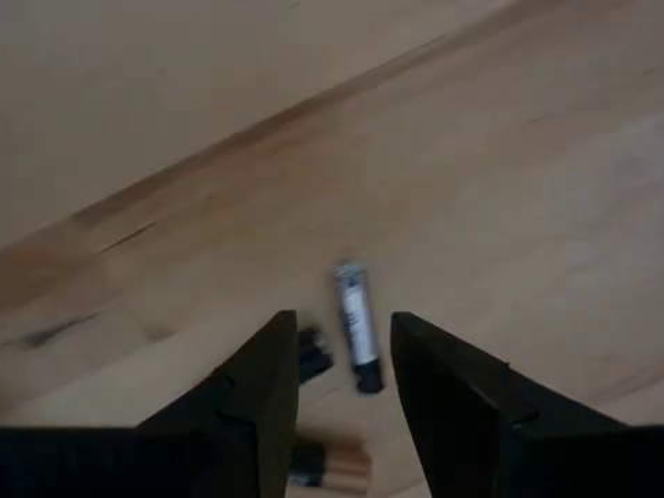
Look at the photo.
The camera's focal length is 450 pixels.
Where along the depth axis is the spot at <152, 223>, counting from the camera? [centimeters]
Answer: 12.8 cm, roughly.
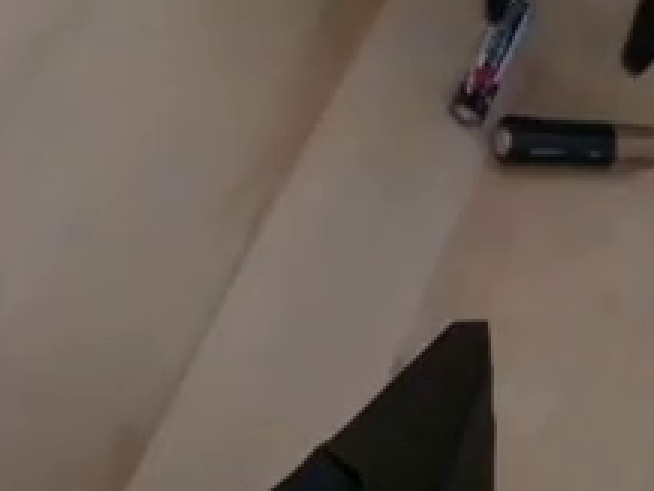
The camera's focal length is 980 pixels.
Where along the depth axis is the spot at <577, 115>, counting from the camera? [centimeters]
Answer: 28.2 cm, roughly.
